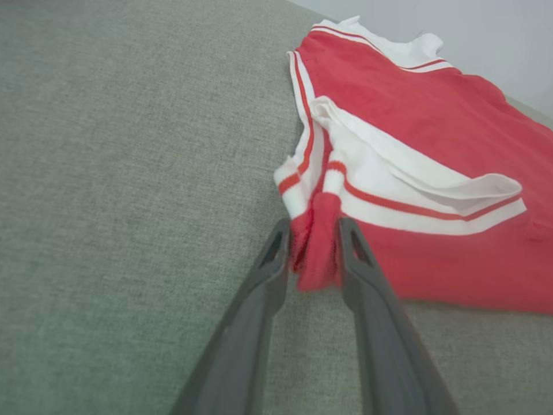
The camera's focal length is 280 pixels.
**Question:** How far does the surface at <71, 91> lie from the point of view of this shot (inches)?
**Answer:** About 6.2 in.

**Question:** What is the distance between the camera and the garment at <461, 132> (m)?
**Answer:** It's roughly 0.216 m from the lens.

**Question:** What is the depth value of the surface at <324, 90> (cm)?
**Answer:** It's roughly 20.3 cm from the lens.

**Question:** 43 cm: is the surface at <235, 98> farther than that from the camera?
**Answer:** no

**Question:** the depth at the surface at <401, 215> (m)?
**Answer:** Around 0.143 m.

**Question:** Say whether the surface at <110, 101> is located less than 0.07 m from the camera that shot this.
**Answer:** no

